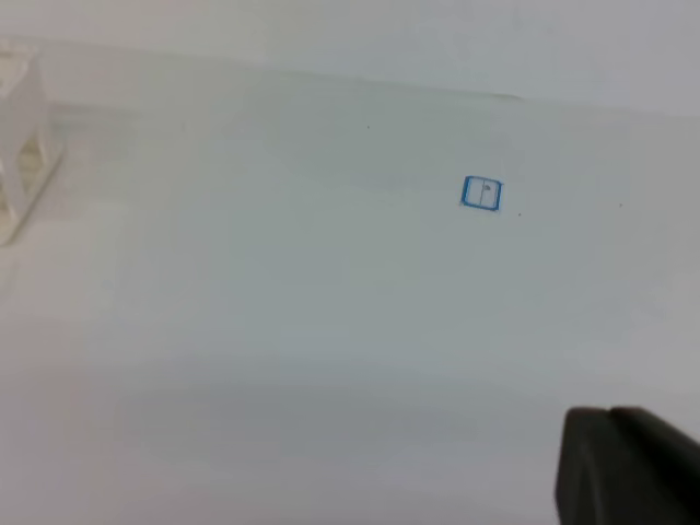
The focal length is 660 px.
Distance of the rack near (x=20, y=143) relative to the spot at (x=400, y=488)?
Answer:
approximately 26.1 cm
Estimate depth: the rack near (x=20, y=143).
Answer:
approximately 35.2 cm
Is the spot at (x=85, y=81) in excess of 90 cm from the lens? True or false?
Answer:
false
